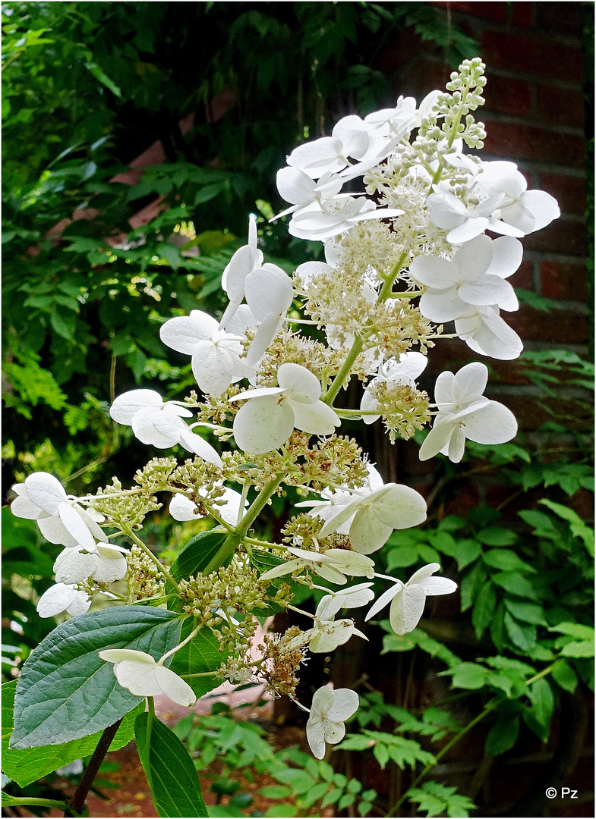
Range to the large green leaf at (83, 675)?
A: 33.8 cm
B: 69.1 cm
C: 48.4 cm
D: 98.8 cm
A: 33.8 cm
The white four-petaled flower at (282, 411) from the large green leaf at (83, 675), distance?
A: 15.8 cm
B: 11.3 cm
B: 11.3 cm
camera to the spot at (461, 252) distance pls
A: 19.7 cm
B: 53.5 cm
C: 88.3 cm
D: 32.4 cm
D: 32.4 cm
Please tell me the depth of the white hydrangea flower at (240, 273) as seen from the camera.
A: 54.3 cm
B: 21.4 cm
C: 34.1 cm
C: 34.1 cm
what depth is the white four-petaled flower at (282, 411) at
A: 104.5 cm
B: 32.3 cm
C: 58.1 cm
B: 32.3 cm
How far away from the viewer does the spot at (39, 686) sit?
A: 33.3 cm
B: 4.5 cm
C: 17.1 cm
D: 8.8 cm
A: 33.3 cm
